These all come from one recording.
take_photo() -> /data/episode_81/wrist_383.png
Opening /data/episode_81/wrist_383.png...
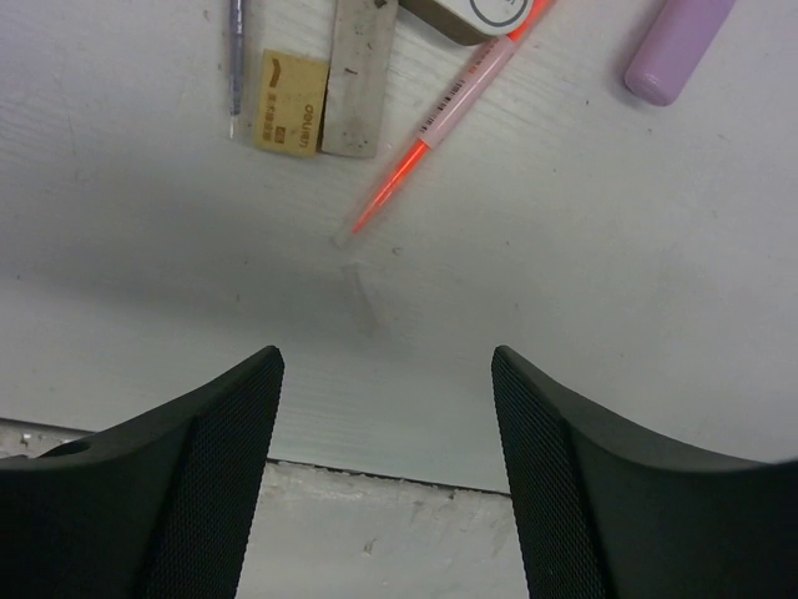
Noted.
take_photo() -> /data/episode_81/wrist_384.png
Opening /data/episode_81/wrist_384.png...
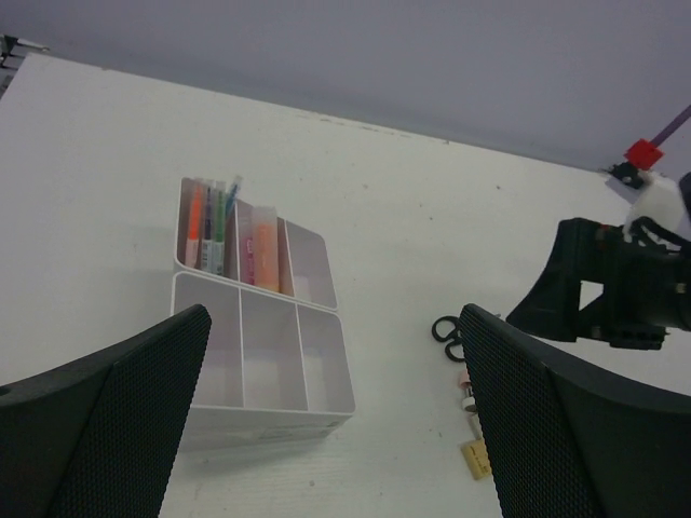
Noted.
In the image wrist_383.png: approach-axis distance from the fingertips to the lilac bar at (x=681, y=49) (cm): 11
